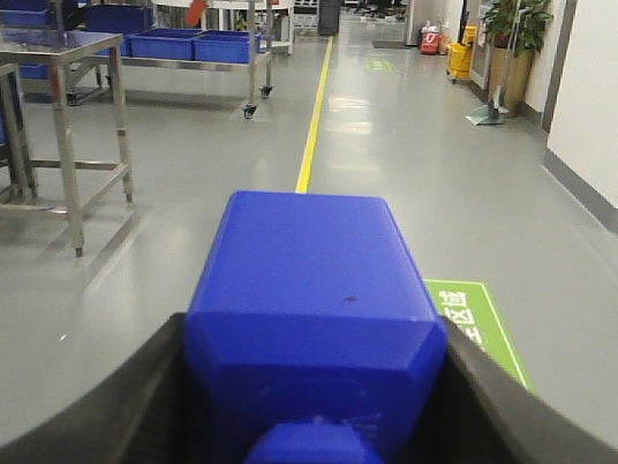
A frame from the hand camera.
Which is the more distant of the spot at pixel <475, 210> and the spot at pixel <274, 157>? Use a full sentence. -> Of the spot at pixel <475, 210> and the spot at pixel <274, 157>, the one with the larger depth is the spot at pixel <274, 157>.
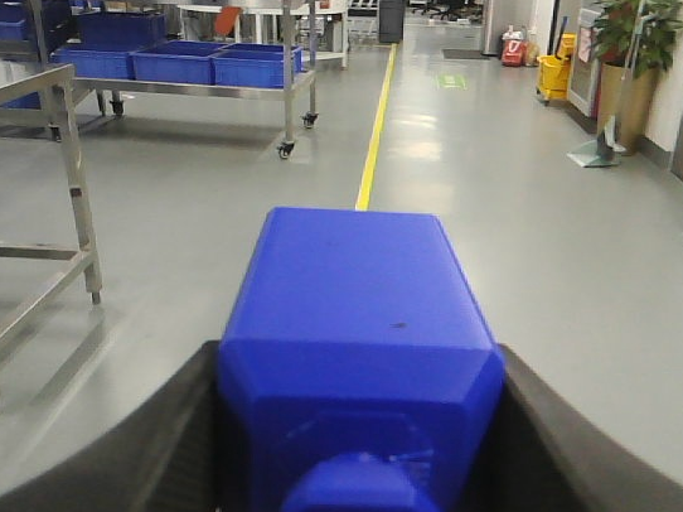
Which is the more distant of the spot at pixel <182, 378> and the spot at pixel <173, 192>? Use a full sentence. -> Of the spot at pixel <182, 378> and the spot at pixel <173, 192>, the one with the larger depth is the spot at pixel <173, 192>.
